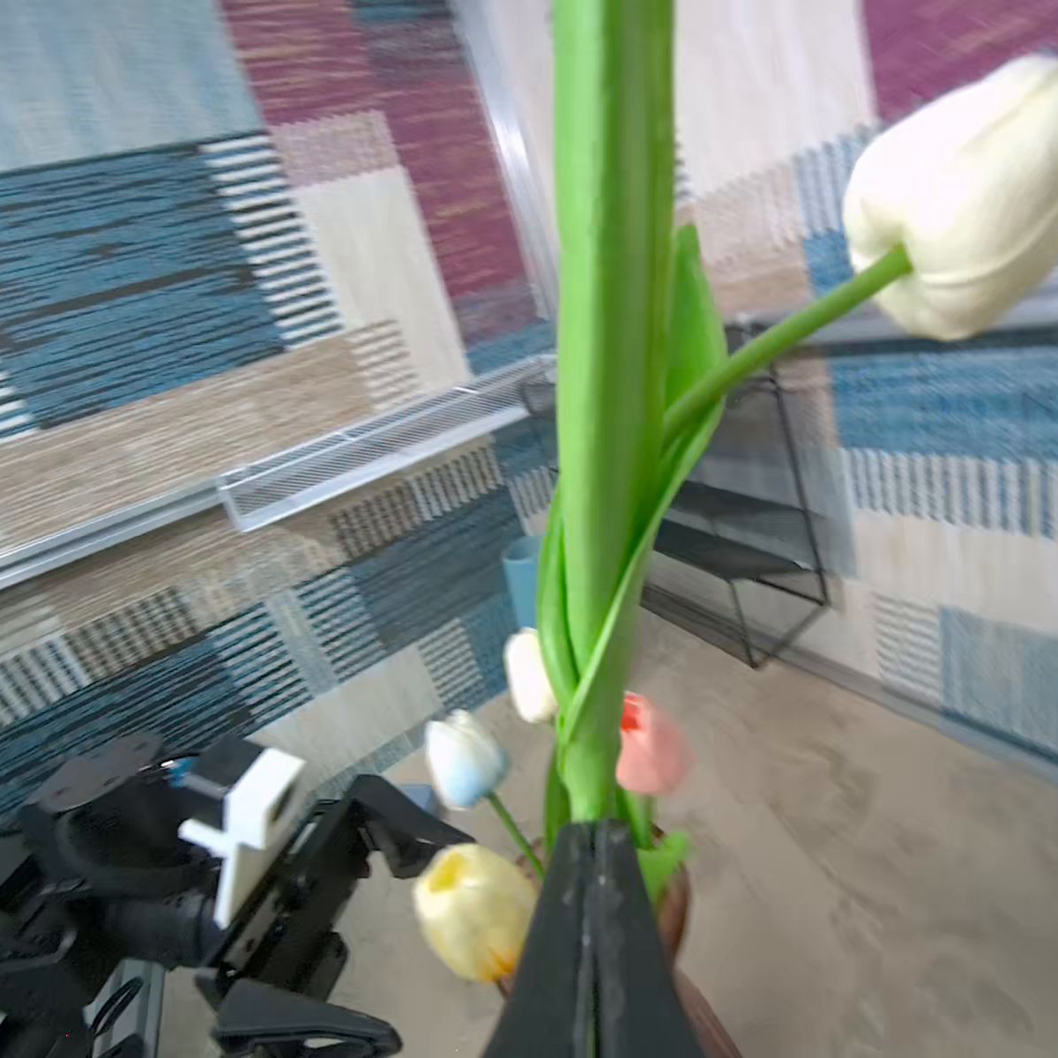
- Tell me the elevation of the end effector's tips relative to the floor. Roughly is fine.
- I'd estimate 39 centimeters.
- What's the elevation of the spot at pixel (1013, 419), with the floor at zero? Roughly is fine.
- Its height is 28 centimeters.
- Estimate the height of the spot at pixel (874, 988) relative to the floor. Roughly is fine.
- Its height is 0 centimeters.
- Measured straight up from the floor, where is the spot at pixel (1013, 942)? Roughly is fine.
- It's 0 centimeters up.
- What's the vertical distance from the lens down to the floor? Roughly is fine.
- It's 46 centimeters up.
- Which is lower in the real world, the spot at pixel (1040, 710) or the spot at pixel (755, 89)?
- The spot at pixel (1040, 710) is lower.
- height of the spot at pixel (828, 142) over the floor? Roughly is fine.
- It's 50 centimeters up.
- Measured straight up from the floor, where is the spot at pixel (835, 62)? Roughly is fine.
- It's 54 centimeters up.
